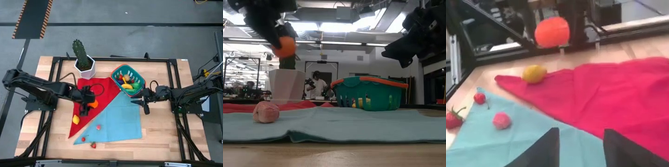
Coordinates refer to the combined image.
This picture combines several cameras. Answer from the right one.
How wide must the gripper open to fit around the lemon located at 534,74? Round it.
5 cm
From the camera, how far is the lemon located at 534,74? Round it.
46 cm
